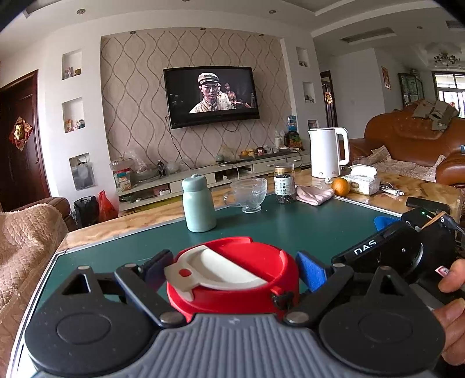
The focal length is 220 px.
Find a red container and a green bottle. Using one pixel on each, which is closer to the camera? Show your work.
Red container: pixel (232, 276), depth ~ 11.7 cm
Green bottle: pixel (199, 205), depth ~ 56.3 cm
Comparison: 11.7 < 56.3
Closer: red container
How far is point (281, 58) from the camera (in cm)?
293.8
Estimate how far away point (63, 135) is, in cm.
177.1
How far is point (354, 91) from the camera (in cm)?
362.5
